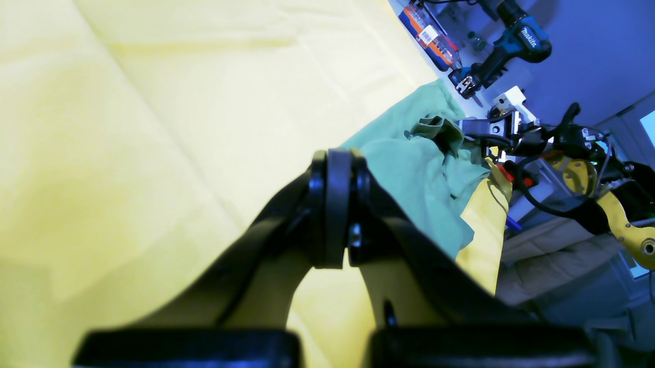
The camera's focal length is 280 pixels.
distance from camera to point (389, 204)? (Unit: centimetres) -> 9
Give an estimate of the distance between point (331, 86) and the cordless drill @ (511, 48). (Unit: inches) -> 24
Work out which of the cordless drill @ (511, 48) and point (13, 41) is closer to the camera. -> point (13, 41)
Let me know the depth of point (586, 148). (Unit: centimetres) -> 41
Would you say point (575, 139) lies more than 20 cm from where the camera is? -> Yes.
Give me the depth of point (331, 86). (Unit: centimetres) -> 34
